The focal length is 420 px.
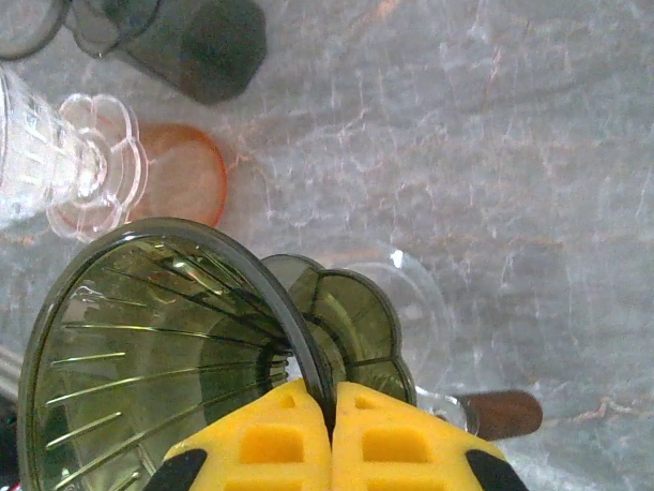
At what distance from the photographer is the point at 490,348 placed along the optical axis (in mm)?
247

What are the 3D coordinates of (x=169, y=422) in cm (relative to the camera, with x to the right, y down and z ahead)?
(-5.5, 6.3, 14.8)

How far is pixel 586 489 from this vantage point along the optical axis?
0.225 meters

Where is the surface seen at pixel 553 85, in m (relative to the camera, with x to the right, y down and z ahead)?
(0.130, -0.092, 0.236)

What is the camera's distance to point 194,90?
0.319m

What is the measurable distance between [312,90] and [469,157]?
124 millimetres

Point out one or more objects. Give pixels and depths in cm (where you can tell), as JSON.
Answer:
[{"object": "dark green dripper", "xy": [160, 357], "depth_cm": 14.8}, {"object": "brown handle", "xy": [502, 413]}]

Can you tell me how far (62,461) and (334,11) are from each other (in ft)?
0.986

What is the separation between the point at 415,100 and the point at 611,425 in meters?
0.219

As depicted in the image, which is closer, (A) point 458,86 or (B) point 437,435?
(B) point 437,435

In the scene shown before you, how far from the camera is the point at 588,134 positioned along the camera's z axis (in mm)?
228

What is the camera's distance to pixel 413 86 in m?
0.271

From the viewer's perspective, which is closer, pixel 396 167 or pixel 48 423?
pixel 48 423

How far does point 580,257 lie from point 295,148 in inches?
7.80

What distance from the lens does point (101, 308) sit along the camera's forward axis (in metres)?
0.132

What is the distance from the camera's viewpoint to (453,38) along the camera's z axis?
0.856 ft

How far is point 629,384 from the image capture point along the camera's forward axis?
217 millimetres

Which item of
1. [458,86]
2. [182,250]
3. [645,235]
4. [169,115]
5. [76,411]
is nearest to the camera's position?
[182,250]
